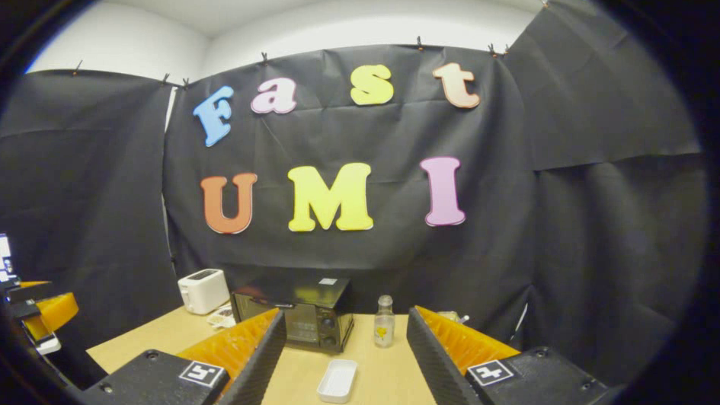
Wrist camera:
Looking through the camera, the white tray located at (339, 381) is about 44 centimeters away.
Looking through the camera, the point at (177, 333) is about 58 centimeters away.
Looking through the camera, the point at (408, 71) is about 96 centimeters away.
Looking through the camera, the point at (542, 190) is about 80 centimeters away.
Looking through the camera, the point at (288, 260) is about 99 centimeters away.
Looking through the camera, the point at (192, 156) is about 104 centimeters away.
